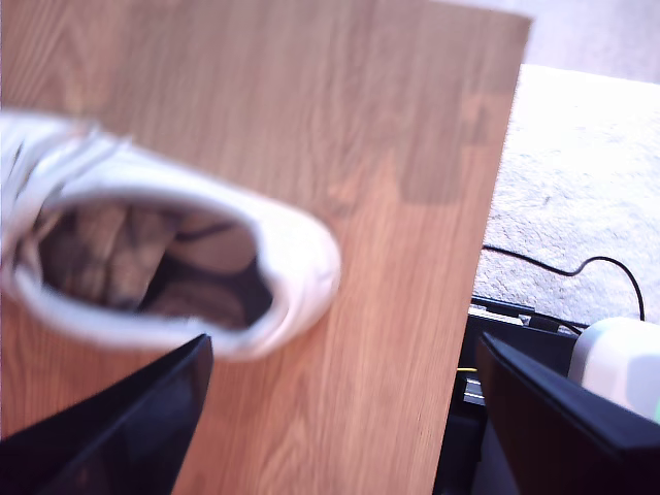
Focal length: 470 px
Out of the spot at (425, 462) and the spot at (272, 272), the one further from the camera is the spot at (425, 462).
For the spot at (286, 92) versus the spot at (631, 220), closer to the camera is the spot at (286, 92).
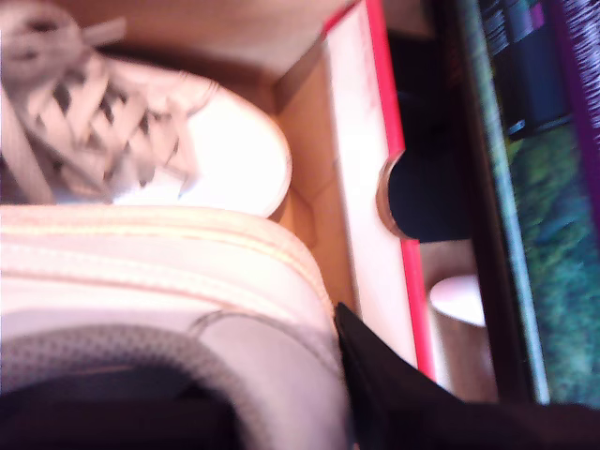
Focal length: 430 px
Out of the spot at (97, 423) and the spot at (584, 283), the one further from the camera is the spot at (584, 283).
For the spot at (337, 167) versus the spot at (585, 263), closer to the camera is the spot at (585, 263).
